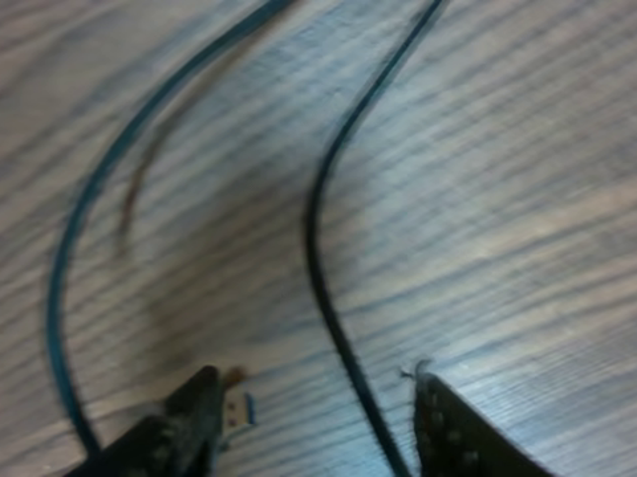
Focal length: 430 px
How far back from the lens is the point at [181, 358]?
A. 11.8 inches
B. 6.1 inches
B
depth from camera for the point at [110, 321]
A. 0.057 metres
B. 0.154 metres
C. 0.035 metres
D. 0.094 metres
B
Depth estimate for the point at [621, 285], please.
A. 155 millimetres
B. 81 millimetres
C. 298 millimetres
A
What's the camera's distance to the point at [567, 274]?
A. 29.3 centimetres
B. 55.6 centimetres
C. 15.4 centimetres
C
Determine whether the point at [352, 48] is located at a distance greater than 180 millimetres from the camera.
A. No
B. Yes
A
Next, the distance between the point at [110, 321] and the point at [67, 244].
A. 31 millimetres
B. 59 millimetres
A
